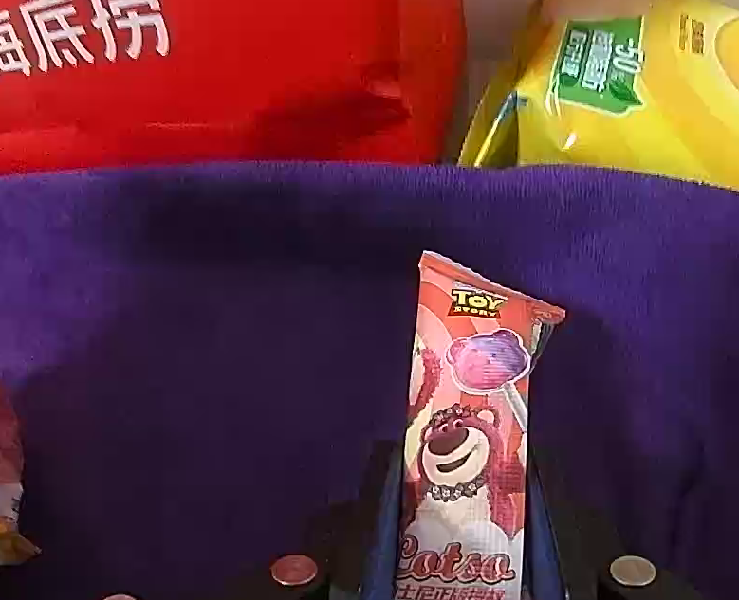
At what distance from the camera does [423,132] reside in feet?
0.556

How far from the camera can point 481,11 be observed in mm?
229

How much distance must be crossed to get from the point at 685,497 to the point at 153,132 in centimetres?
18.7

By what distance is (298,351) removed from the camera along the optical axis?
6.65 inches

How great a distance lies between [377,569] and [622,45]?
0.169m

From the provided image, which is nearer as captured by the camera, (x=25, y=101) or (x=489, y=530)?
(x=489, y=530)

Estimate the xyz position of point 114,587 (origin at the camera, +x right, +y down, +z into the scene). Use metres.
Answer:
(-0.074, 0.078, 0.139)

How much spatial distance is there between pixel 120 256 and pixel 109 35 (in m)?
0.077

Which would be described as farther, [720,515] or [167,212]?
[167,212]

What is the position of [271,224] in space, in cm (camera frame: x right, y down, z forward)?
(-3.0, -2.3, 17.6)

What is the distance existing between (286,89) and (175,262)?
72mm

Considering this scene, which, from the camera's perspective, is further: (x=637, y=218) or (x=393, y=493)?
(x=637, y=218)

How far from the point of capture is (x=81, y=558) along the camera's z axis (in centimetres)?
14.4

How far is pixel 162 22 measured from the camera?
14.1cm

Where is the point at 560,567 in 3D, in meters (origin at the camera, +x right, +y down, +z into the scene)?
(0.027, 0.040, 0.077)

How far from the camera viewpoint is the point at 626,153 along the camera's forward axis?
15.4 cm

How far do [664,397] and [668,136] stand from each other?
0.077 metres

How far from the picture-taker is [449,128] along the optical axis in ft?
0.647

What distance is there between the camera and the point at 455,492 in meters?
0.102

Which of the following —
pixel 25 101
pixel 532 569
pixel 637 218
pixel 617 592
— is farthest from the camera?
pixel 25 101

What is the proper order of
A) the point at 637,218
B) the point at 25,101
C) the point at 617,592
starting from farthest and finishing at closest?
the point at 25,101 → the point at 637,218 → the point at 617,592

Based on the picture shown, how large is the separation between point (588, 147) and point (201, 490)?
0.480 feet

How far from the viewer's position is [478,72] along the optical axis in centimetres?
22.6
